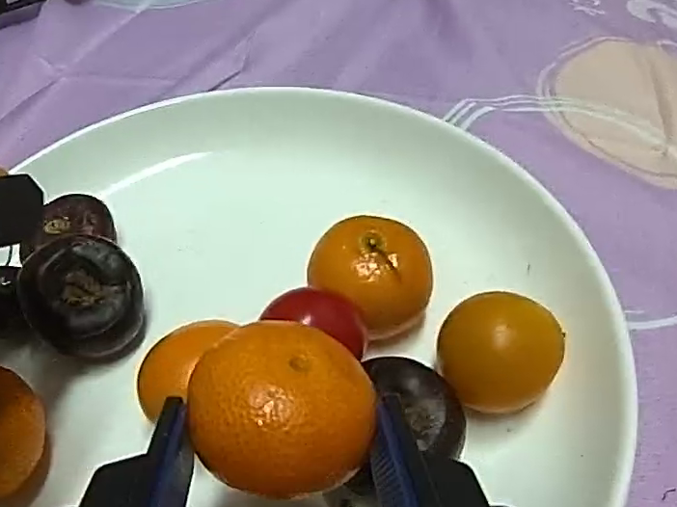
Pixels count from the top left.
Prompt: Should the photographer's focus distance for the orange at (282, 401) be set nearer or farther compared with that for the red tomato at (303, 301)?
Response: Nearer.

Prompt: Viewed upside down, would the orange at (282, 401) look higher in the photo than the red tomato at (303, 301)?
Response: Yes.

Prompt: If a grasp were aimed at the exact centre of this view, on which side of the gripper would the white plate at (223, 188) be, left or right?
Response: Left.

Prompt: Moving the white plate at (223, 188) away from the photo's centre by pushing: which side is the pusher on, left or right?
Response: Right.

